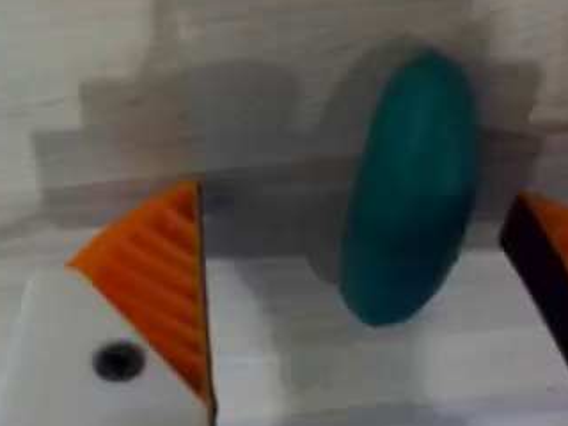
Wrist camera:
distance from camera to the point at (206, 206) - 0.197 meters
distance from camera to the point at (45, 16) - 0.160 meters
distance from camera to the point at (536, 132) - 0.202 meters
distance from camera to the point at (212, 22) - 0.168 meters
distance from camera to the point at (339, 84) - 0.183 meters
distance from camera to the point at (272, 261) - 0.215 meters
